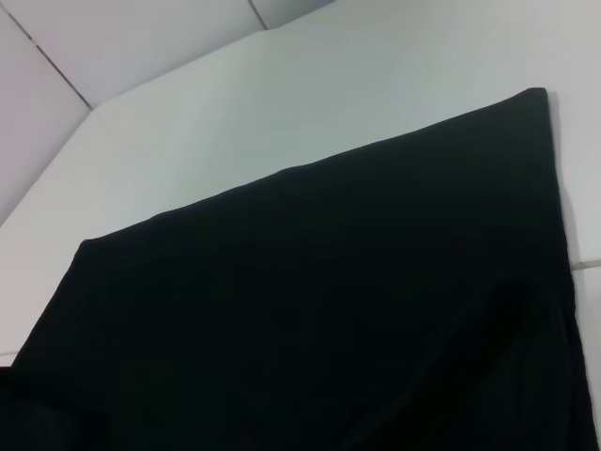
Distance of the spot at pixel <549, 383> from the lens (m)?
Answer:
0.284 m
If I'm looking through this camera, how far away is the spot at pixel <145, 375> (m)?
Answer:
0.453 m
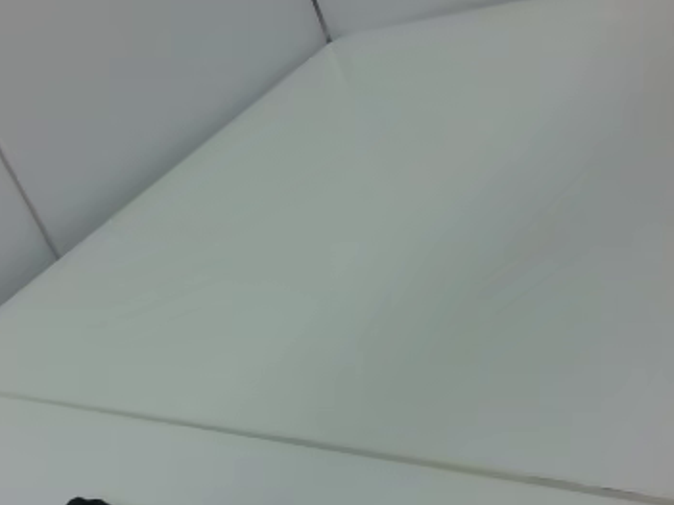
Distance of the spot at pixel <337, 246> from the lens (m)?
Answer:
0.800 m
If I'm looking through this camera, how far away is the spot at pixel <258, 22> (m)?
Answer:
1.184 m
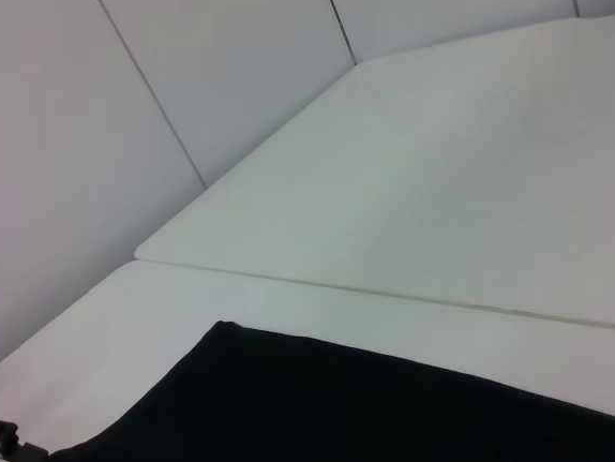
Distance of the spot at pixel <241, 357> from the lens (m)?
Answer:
0.570 m
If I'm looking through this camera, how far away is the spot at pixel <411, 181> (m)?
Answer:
0.732 m
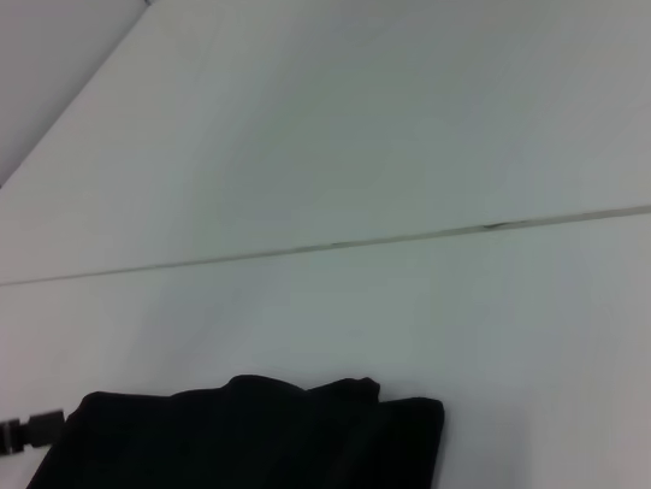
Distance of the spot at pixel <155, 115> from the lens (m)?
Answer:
0.845 m
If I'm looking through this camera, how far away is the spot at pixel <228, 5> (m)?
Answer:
0.985 m
